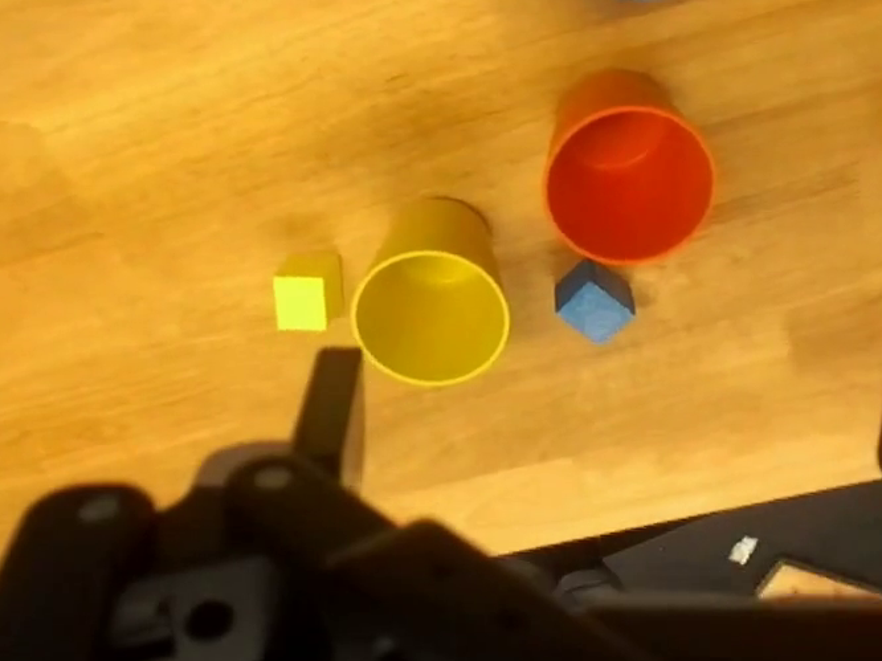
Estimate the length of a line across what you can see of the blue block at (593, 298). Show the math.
Physical span ≈ 4.2 cm
Opposite edges: (567, 273), (622, 327)
Apparent span = √((622 - 567)² + (327 - 273)²) = 77 px
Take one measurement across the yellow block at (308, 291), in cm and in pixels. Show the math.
Physical span ≈ 4.3 cm
Opposite edges: (308, 253), (308, 330)
Apparent span = 330 - 253 = 77 px
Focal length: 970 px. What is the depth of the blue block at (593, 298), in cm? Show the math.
Depth = focal length · physical span / apparent span = 970 · 4.2 / 77 = 52.9 cm
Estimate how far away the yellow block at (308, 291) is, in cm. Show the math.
Depth = focal length · physical span / apparent span = 970 · 4.3 / 77 = 54.2 cm
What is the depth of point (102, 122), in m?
0.524
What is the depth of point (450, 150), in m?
0.519
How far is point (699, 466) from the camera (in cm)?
61.3
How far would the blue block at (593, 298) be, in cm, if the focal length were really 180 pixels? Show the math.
Depth = focal length · physical span / apparent span = 180 · 4.2 / 77 = 9.8 cm
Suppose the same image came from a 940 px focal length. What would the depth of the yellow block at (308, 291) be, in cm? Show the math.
Depth = focal length · physical span / apparent span = 940 · 4.3 / 77 = 52.5 cm
